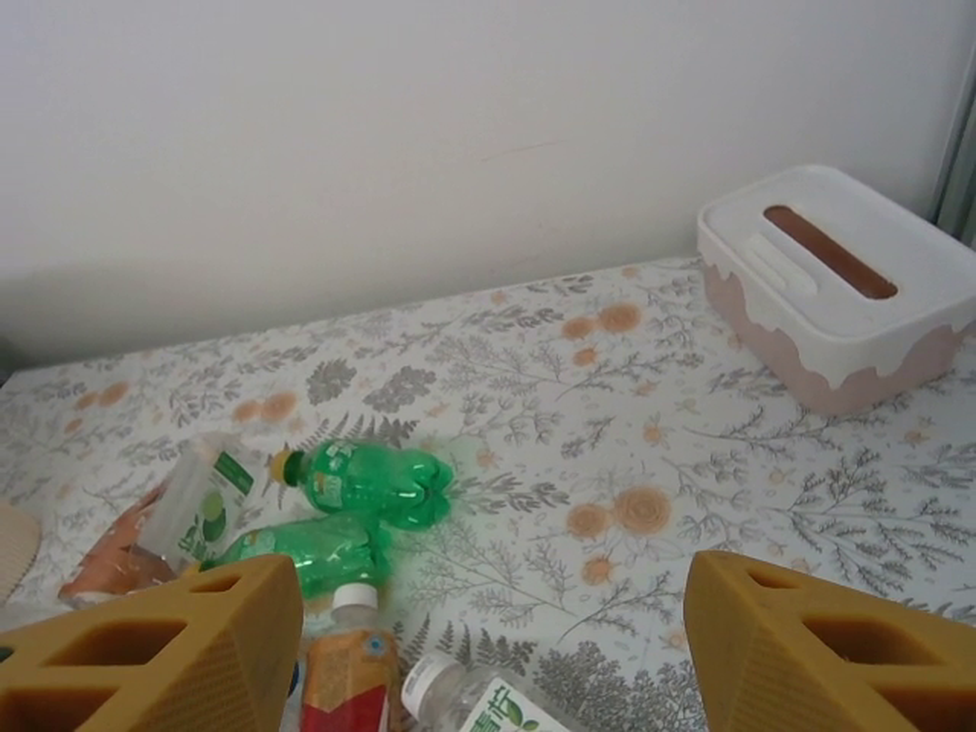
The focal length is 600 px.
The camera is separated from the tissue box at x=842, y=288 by 41.2 cm.
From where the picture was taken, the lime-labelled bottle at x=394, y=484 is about 44.9 cm away.
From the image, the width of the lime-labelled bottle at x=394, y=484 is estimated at 5.2 cm.
